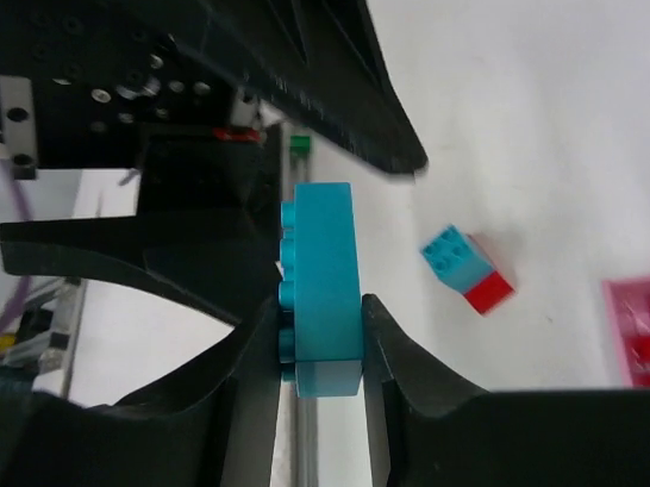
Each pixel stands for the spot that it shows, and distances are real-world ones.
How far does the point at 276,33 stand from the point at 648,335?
0.852ft

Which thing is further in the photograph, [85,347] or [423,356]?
[85,347]

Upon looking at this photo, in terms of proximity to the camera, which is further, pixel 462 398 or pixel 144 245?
pixel 144 245

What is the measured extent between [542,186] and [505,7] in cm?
19.9

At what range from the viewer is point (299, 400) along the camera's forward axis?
1.477 feet

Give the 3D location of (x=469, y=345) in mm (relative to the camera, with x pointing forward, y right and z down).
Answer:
(358, 111, 79)

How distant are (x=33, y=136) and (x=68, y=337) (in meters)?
0.73

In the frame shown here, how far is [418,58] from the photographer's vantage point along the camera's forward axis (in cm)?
49.6

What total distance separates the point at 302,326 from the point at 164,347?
0.55 m

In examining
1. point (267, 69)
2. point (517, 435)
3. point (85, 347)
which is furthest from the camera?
point (85, 347)

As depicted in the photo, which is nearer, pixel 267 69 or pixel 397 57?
pixel 267 69

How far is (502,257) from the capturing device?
363 mm

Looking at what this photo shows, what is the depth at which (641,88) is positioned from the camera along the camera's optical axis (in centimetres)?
33.6

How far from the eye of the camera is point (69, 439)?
0.04 metres

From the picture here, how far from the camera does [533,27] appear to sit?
0.41 m

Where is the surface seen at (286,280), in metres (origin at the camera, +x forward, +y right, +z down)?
(0.140, -0.011, 0.011)

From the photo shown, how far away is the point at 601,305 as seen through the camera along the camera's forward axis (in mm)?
307

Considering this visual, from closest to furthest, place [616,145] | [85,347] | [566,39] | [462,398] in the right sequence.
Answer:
[462,398]
[616,145]
[566,39]
[85,347]

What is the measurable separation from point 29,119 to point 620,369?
0.34 m

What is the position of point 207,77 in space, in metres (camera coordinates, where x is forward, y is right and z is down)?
(0.179, -0.044, -0.063)

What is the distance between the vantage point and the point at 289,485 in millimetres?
423

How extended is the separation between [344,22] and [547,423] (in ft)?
0.45

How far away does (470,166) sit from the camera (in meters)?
0.41
